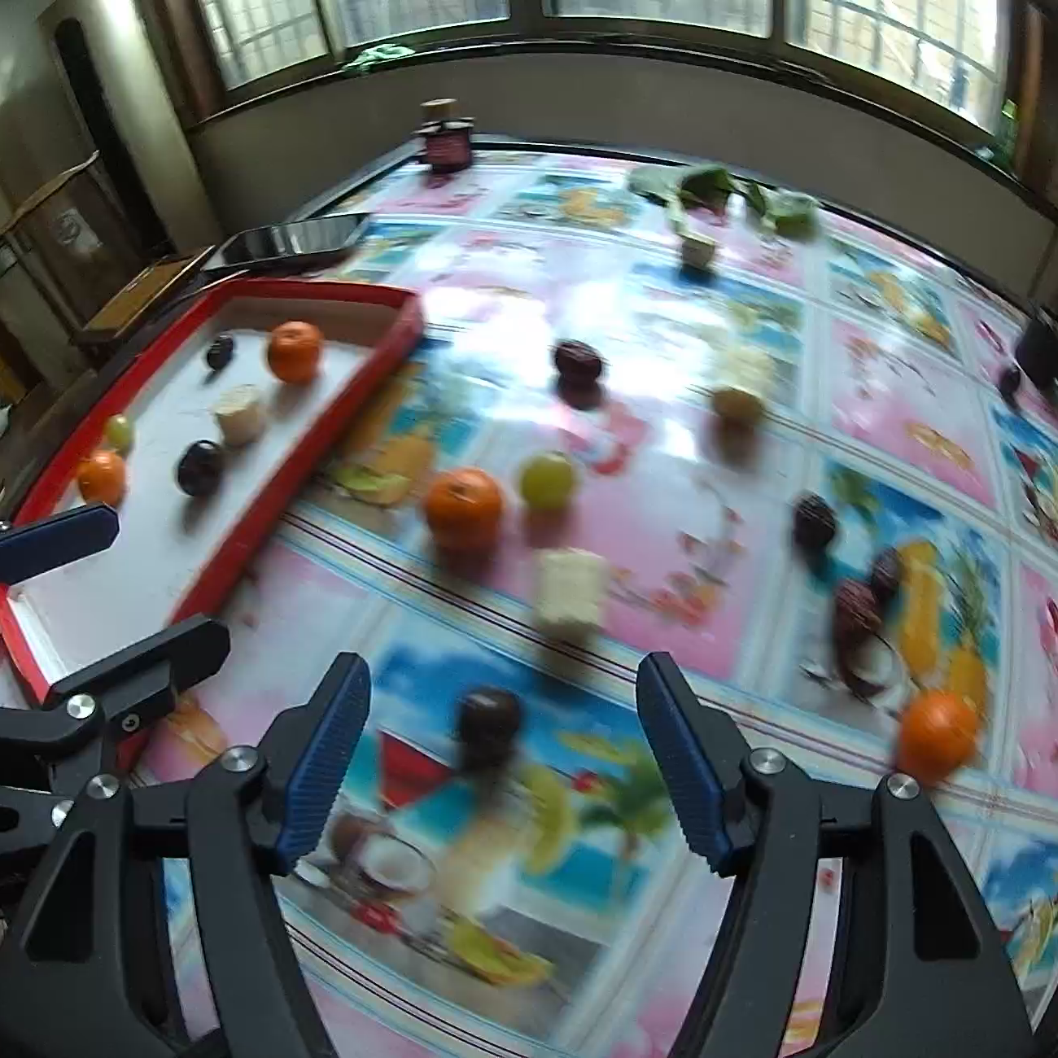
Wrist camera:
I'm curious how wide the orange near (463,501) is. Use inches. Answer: approx. 1.2 in
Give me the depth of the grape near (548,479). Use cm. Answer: approx. 19.5 cm
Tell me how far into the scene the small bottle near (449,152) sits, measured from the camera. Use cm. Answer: approx. 42.8 cm
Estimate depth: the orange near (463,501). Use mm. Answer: approx. 185 mm
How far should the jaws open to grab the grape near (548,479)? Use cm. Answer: approx. 2.3 cm
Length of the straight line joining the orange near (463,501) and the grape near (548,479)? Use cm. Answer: approx. 3.6 cm
